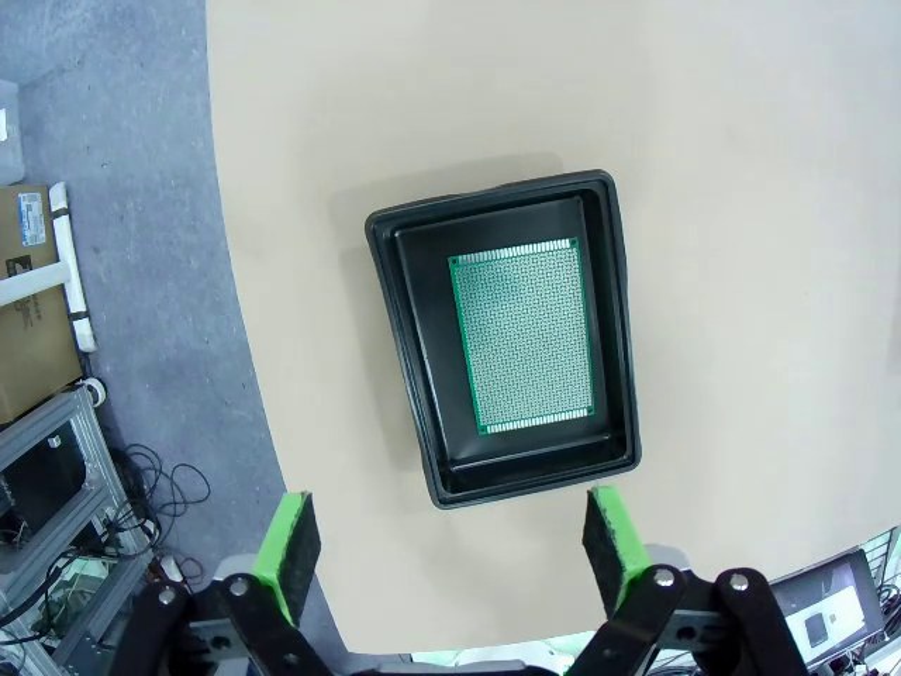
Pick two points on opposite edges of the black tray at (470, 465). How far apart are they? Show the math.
Real size ≈ 13.3 cm
Edge pixels: (401, 361), (627, 316)
Apparent size = √((627 - 401)² + (361 - 316)²) = 230 px
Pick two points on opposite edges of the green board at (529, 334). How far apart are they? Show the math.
Real size ≈ 7.9 cm
Edge pixels: (463, 346), (586, 325)
Apparent size = √((586 - 463)² + (346 - 325)²) = 125 px
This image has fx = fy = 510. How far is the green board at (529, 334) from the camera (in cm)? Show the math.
Distance from the camera = focal length · real size / apparent size = 510 · 7.9 / 125 = 32.2 cm
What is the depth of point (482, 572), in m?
0.373
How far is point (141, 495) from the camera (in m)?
1.325
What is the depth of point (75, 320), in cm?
114.5
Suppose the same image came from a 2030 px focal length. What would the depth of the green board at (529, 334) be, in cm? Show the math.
Distance from the camera = focal length · real size / apparent size = 2030 · 7.9 / 125 = 128.3 cm
